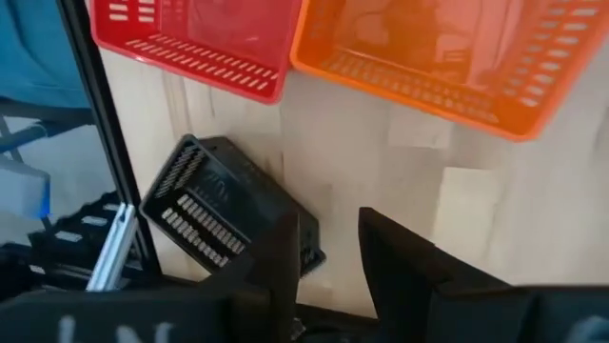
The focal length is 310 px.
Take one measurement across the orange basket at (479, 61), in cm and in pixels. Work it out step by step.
True size ≈ 14.8 cm
Opposite edges: (304, 70), (580, 70)
Apparent size = 580 − 304 = 276 px
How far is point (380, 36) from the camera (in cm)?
22.7
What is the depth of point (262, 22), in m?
0.25
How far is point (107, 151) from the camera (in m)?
0.35
